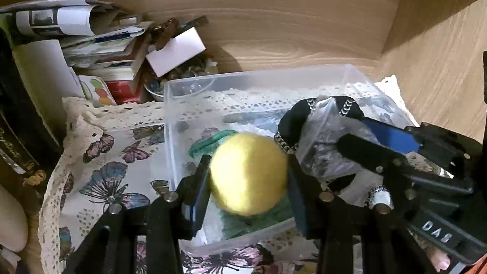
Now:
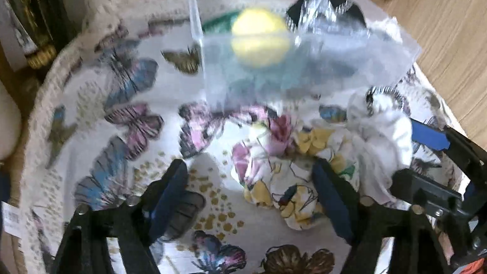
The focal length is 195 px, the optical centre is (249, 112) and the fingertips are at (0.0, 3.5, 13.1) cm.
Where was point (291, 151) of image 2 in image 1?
out of view
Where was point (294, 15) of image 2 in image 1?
[293, 131]
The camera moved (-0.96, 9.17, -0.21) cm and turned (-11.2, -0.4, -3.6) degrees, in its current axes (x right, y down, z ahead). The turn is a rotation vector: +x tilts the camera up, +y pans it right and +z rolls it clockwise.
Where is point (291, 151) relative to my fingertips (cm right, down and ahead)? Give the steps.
In image 1: out of view, so can't triangulate
Estimated depth ≈ 12.2 cm
Right of the camera = (x - centre x) * depth / focal length = (291 - 249) * 12.2 / 195 = 2.6 cm
Down from the camera = (y - centre y) * depth / focal length = (151 - 112) * 12.2 / 195 = 2.4 cm
Offset = (right, down, depth) - fingertips = (2.6, 2.4, 12.2) - (0.0, 3.5, 13.1) = (2.6, -1.1, -0.9) cm
Between the fingers? maybe
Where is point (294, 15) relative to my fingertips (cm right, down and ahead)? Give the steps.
In image 1: (293, 131)
Lens distortion: too large to triangulate
Estimated depth ≈ 18.9 cm
Right of the camera ≈ 4.9 cm
Down from the camera ≈ -10.4 cm
Offset = (right, down, depth) - fingertips = (4.9, -10.4, 18.9) - (0.0, 3.5, 13.1) = (4.9, -13.9, 5.8) cm
Between the fingers? no
